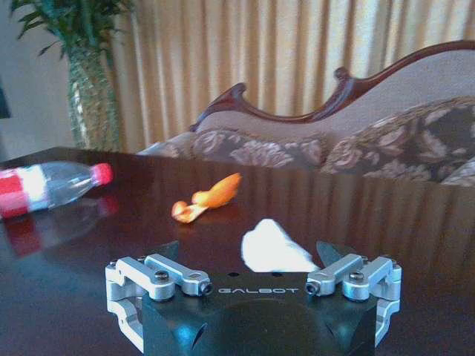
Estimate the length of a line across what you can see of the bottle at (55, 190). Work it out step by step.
True span ≈ 6.3 cm
Edges: (50, 162), (58, 206)
Span in the image = √((58 - 50)² + (206 - 162)²) = 45 px
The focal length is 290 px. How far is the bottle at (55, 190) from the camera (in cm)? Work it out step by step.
Depth = focal length · true span / span in the image = 290 · 6.3 / 45 = 40.6 cm
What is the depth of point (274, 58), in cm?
208.6
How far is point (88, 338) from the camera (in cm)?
21.5
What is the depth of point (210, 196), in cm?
39.3
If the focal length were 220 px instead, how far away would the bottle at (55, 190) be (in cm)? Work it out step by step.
Depth = focal length · true span / span in the image = 220 · 6.3 / 45 = 30.8 cm
